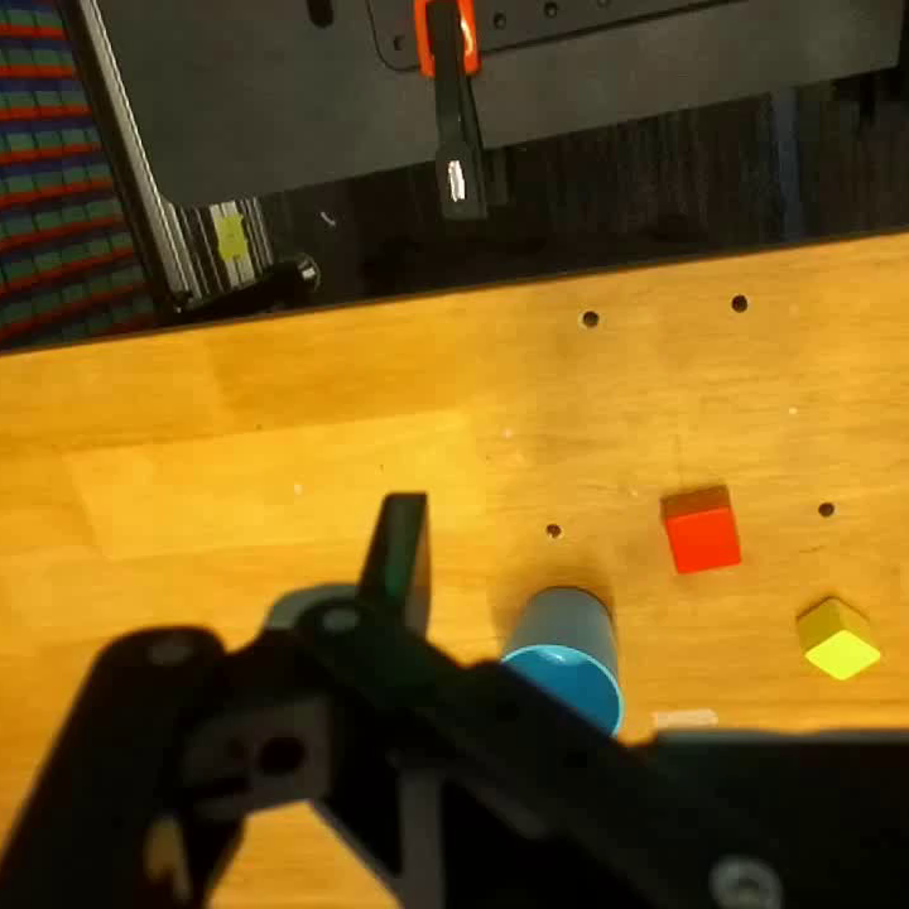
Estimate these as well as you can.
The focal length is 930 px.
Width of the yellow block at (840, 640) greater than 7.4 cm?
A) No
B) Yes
A
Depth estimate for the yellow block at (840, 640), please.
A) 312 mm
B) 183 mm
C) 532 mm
C
